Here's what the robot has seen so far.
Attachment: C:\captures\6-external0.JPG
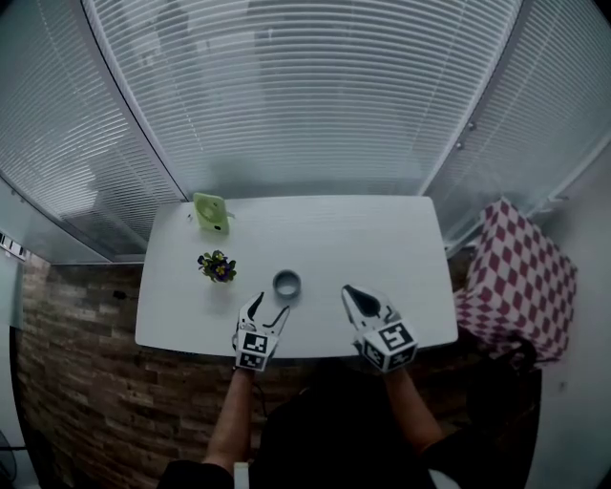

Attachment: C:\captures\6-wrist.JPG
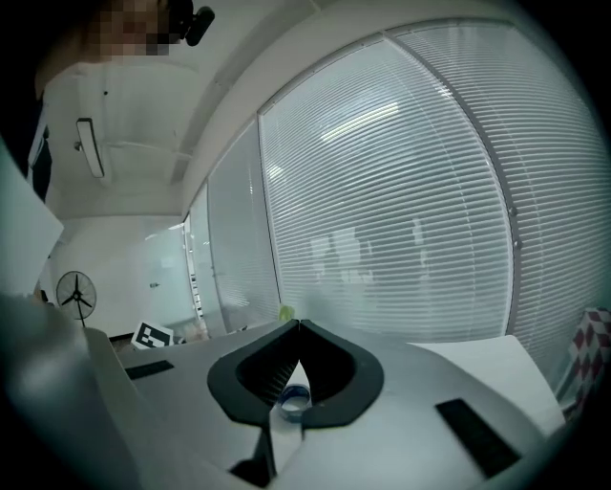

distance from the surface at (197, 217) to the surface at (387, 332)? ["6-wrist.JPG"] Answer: 2.27 metres
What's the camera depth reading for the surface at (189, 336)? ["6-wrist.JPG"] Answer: 1.79 metres
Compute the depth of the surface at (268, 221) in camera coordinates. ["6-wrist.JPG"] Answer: 0.81 metres
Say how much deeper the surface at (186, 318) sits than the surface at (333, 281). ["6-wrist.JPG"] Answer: 1.51 metres
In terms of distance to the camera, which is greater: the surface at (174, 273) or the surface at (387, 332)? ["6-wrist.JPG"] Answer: the surface at (174, 273)
